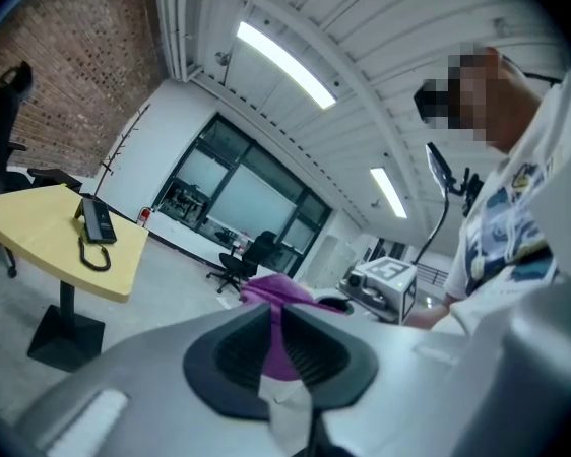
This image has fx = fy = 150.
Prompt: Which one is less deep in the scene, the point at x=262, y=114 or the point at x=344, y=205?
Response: the point at x=262, y=114

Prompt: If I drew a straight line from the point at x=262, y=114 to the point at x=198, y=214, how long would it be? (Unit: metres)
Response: 2.15 metres

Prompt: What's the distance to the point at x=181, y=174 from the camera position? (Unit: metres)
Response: 2.26 metres

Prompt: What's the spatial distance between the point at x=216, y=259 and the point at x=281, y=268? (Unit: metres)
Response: 1.61 metres

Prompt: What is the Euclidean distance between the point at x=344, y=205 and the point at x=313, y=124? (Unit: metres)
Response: 2.20 metres

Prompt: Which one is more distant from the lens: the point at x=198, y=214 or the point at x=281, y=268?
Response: the point at x=281, y=268

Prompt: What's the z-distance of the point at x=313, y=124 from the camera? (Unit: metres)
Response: 2.05 metres

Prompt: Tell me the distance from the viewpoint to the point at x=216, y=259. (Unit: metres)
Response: 2.65 metres

